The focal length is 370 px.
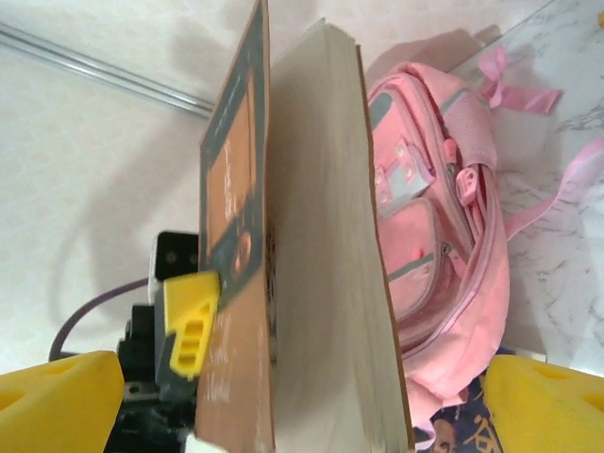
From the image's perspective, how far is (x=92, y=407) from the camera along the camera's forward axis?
8.0 cm

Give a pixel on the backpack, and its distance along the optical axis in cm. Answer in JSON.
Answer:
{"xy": [444, 217], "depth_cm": 40.9}

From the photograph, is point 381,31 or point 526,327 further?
point 381,31

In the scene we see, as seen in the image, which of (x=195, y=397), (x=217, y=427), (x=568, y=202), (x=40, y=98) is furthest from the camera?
(x=40, y=98)

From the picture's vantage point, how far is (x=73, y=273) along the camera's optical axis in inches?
28.46

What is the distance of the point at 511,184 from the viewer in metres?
0.407

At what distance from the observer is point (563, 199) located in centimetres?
34.6

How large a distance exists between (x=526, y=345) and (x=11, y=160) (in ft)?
2.872

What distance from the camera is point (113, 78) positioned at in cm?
77.4

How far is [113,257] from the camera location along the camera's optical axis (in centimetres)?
75.7

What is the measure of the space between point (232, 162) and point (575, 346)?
313mm

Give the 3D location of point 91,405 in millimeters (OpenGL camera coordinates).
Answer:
(-45, -38, -79)

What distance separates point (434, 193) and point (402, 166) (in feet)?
0.218

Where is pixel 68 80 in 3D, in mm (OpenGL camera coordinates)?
(-482, 308, -759)

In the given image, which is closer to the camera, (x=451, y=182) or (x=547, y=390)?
(x=547, y=390)

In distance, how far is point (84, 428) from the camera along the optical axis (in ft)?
0.252

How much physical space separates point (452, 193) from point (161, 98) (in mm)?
670

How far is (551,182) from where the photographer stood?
1.189ft
